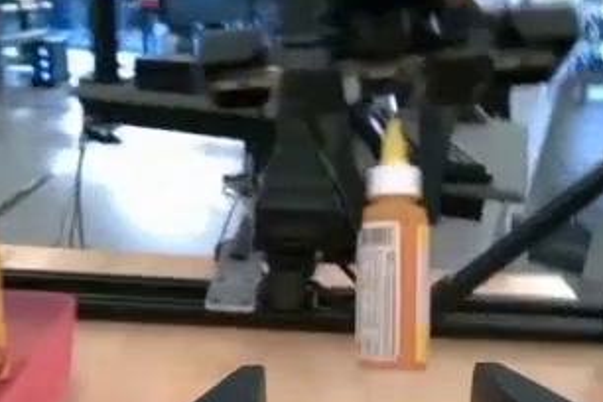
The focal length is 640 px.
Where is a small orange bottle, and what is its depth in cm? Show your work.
Position in the image: (393, 245)
Edge pixels: (392, 123), (392, 365)
Apparent span = 365 - 123 = 242 px
Real span ≈ 11.7 cm
Depth = focal length · real span / apparent span = 640 · 11.7 / 242 = 30.9 cm
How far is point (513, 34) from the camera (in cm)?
29.6
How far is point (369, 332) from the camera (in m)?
0.295
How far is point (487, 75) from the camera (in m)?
0.303
